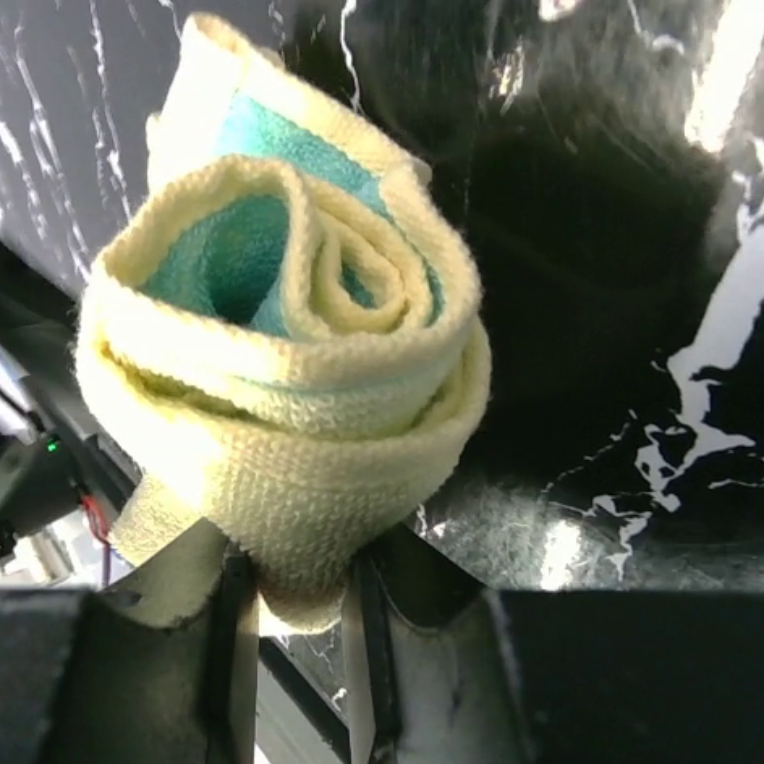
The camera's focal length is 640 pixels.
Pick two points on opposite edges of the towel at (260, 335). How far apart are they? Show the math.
Physical size ≈ 5.4 cm
Edges: (102, 251), (463, 444)
Size in the image = sqrt((463 - 102)^2 + (444 - 251)^2) = 409 px
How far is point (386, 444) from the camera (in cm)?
8.2
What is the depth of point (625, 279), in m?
0.087
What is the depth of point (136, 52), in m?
0.168
